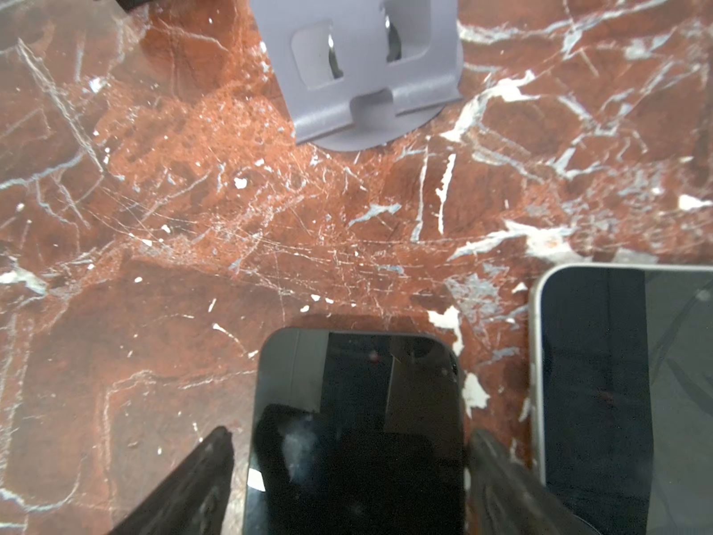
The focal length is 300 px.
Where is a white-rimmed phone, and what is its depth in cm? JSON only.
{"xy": [660, 393], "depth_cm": 8.5}
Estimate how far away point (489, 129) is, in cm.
12.2
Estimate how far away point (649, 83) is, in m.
0.11
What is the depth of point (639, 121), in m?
0.11
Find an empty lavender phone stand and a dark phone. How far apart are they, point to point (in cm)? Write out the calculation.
Empty lavender phone stand: pixel (368, 69), depth ≈ 9.9 cm
Dark phone: pixel (358, 431), depth ≈ 10.0 cm
Difference across the image ≈ 11.2 cm
Depth difference = 10.0 - 9.9 = 0.1 cm
Distance = sqrt(difference across the image^2 + depth difference^2) = sqrt(11.2^2 + 0.1^2) = 11.2 cm
